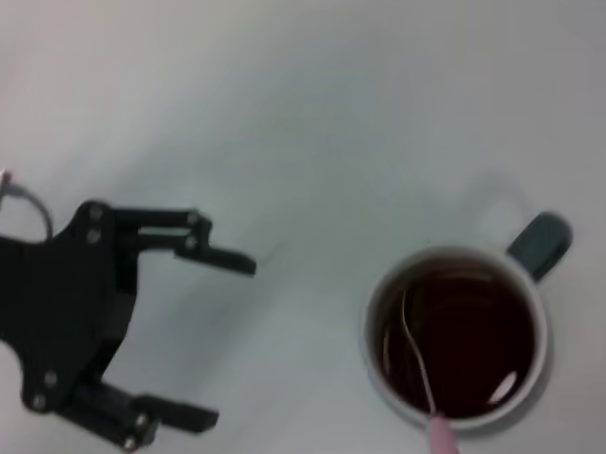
**Question:** Please compare the liquid at (472, 331) and the surface at (35, 364) and say which is nearer to the camera.
[1] the liquid at (472, 331) [2] the surface at (35, 364)
**Answer:** [2]

**Question:** Where along the depth axis is the surface at (471, 390), counting from the camera?
[1] 924 mm [2] 543 mm [3] 319 mm [4] 188 mm
**Answer:** [3]

**Question:** Looking at this photo, what's the depth of the surface at (364, 169)?
[1] 861 mm [2] 384 mm [3] 256 mm [4] 575 mm
**Answer:** [2]

